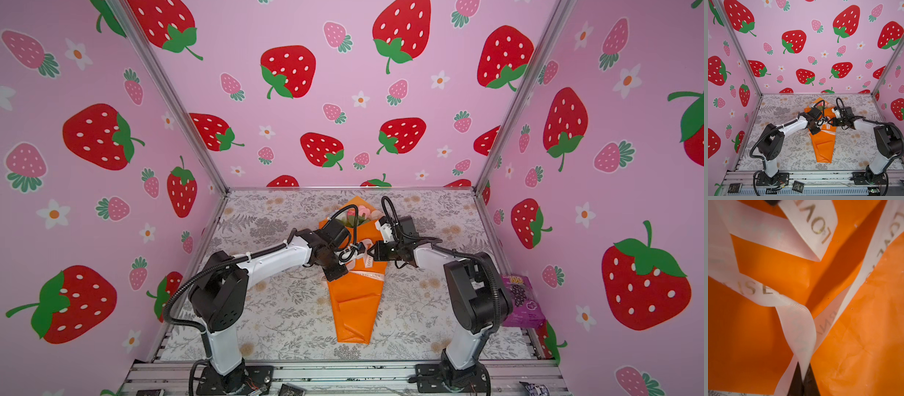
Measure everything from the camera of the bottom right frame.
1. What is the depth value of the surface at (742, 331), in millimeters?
~108 mm
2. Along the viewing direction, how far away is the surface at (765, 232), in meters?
~0.094 m
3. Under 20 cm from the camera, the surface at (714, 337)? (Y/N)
Y
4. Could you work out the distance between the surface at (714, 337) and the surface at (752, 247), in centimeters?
~9.1 cm
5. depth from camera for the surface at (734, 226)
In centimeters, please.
~9.2 cm
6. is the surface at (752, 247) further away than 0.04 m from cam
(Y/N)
Y
